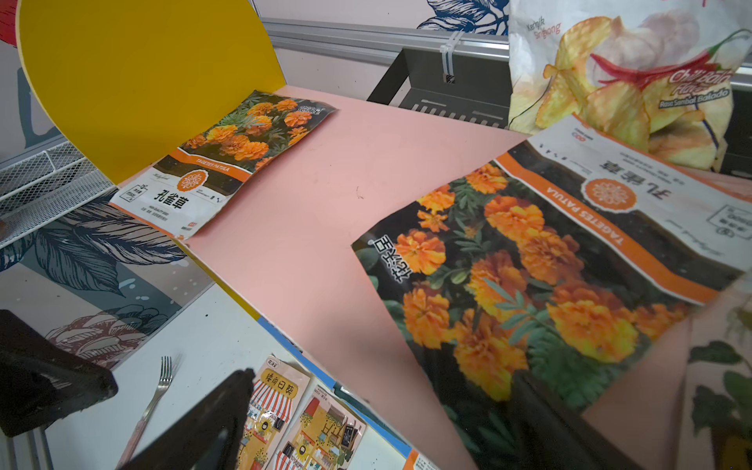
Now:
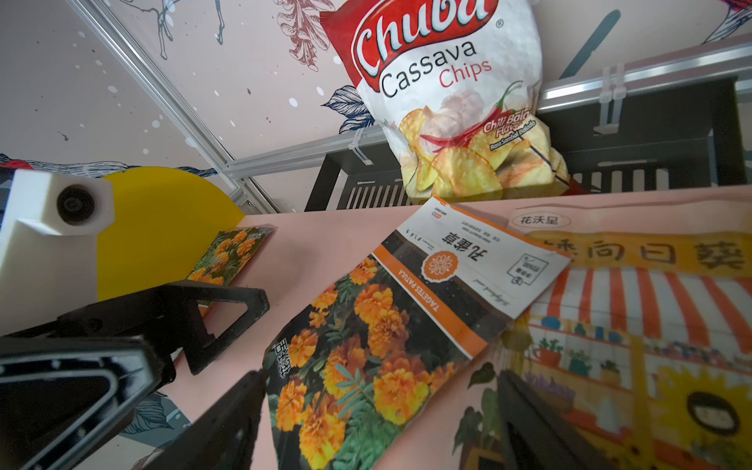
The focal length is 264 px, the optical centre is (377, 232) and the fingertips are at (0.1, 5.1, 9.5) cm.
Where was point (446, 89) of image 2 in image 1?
[660, 3]
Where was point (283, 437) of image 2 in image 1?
[429, 355]
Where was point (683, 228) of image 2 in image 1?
out of view
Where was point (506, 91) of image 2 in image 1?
[728, 37]
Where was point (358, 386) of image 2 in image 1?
[526, 311]
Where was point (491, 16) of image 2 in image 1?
out of view
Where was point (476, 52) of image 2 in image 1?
out of view
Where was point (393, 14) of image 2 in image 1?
out of view
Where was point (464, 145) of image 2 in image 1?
[641, 87]
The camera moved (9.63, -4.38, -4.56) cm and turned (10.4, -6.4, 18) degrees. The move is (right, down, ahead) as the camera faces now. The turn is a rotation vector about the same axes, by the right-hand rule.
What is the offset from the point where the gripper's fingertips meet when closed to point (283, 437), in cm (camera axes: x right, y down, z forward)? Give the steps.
Match in image 1: (429, 355)
Lens distortion: small
Corrected for the turn = (429, 355) rotated by (-10.4, 6.4, -18) degrees = (517, 394)
Shift in x = 517 - 283 = 234 px
Pixels from centre = 517 - 377 = 140 px
Depth = (focal length * move right - pixels from centre * move ahead) / shift = (264 * 9.63 - 140 * (-4.56)) / 234 = (2542.32 - (-638.4)) / 234 = 3180.72 / 234 = 13.6 cm
Right of the camera ≈ -4.9 cm
Down from the camera ≈ 9.9 cm
From the fingertips = (right, down, depth) - fingertips = (-4.9, 9.9, 13.6) - (0.1, 5.1, 9.5) = (-5.0, 4.8, 4.1) cm
Between the fingers? no
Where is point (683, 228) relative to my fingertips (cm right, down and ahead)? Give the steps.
Match in image 1: out of view, so can't triangulate
Depth by eye ≈ 12.1 cm
Right of the camera = (x - centre x) * depth / focal length = (683 - 377) * 12.1 / 264 = 14.0 cm
Down from the camera = (y - centre y) * depth / focal length = (228 - 232) * 12.1 / 264 = -0.2 cm
From the fingertips = (right, down, depth) - fingertips = (14.0, -0.2, 12.1) - (0.1, 5.1, 9.5) = (13.9, -5.3, 2.6) cm
Between the fingers? no
